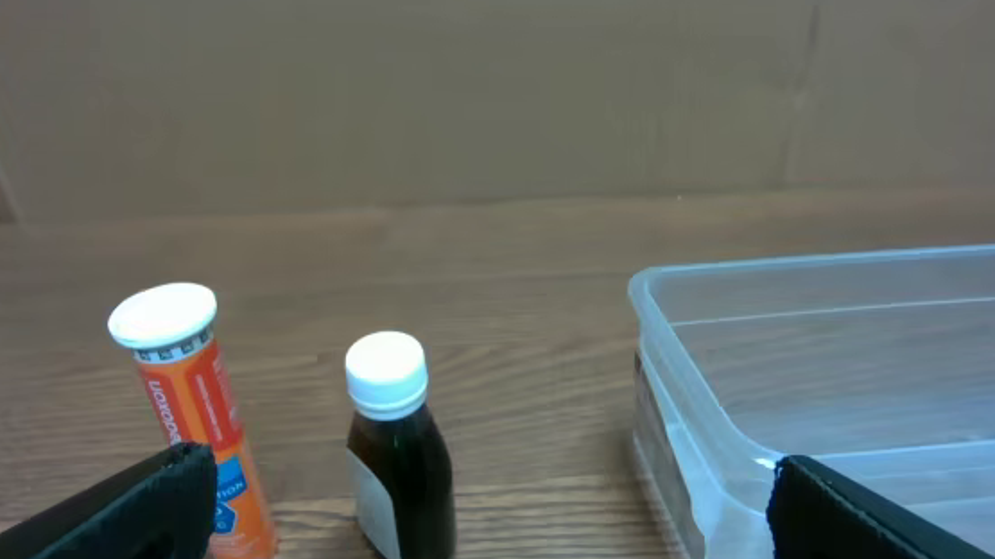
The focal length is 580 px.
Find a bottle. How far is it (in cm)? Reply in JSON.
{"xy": [400, 457], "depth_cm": 22.0}
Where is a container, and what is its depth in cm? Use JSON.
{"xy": [870, 361], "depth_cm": 33.9}
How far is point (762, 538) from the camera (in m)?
0.198
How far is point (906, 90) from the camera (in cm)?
60.6
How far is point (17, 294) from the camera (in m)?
0.467
